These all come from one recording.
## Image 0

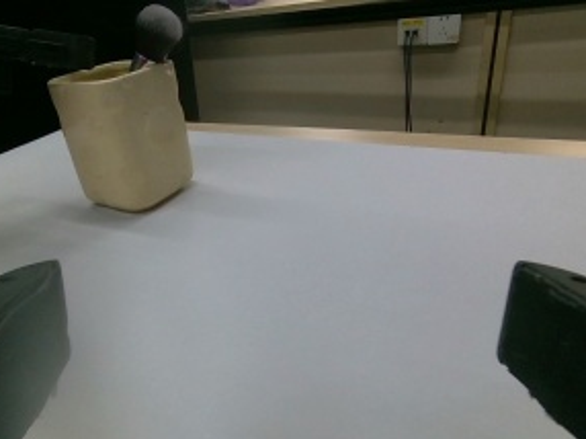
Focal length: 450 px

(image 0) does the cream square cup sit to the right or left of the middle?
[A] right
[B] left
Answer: [B]
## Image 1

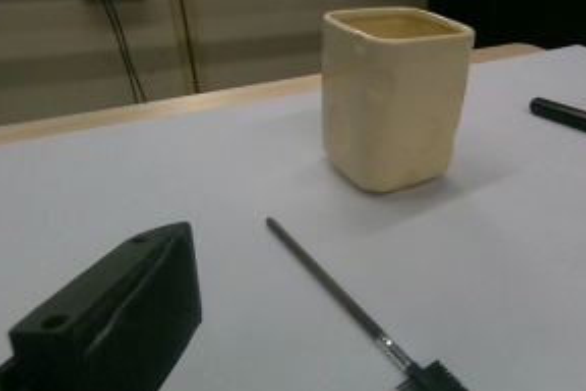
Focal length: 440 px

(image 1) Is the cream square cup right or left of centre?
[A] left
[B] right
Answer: [B]
